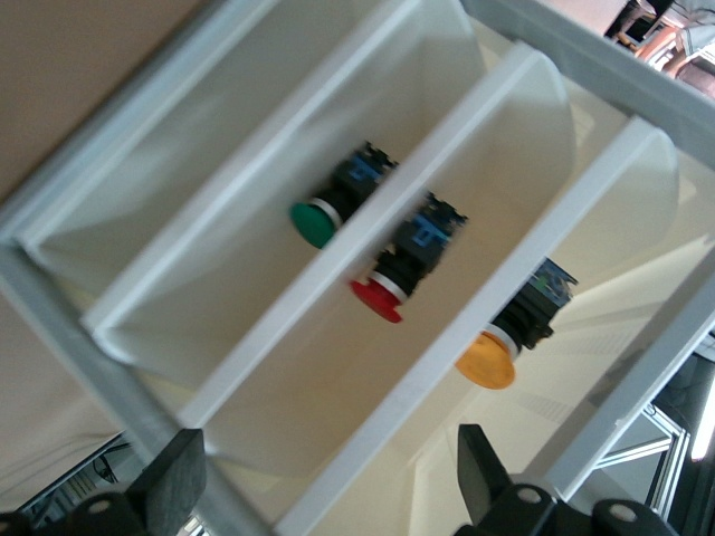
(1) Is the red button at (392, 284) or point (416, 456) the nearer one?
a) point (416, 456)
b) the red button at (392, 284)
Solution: b)
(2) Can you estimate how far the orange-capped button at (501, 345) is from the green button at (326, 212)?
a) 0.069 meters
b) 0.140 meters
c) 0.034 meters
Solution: b)
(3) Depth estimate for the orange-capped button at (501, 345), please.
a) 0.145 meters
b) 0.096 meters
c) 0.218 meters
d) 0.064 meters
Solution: c)
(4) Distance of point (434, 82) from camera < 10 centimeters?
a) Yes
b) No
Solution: b)
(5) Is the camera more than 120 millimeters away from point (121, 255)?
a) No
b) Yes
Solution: b)
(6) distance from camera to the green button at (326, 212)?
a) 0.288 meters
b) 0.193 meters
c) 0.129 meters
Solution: a)
